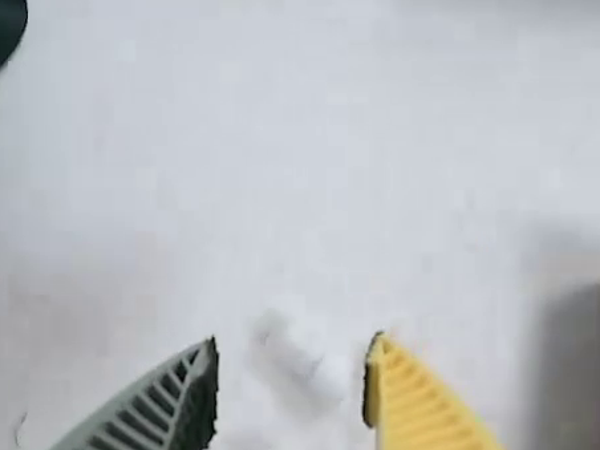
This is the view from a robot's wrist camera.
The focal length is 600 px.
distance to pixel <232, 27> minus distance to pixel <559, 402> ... 7 cm.
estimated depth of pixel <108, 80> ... 32 cm.
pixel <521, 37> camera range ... 34 cm.
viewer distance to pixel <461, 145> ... 32 cm.
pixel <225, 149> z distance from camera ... 31 cm.
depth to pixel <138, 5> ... 34 cm.
